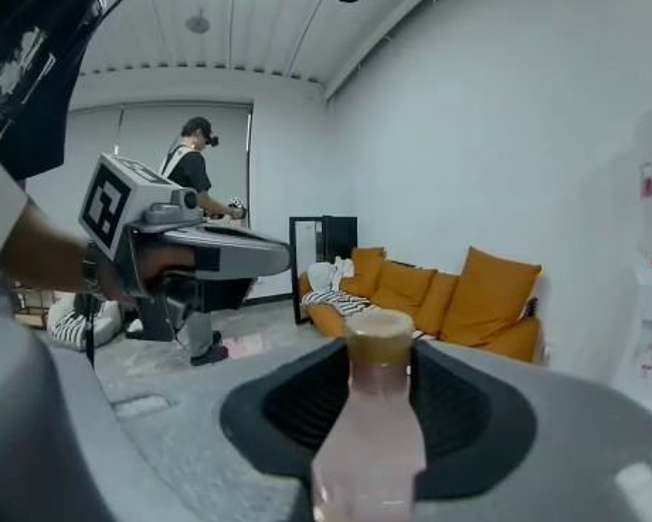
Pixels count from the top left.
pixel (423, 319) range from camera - 47.0 in
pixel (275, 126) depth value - 103.4 in
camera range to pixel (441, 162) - 47.5 in
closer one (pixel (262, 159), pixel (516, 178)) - pixel (516, 178)
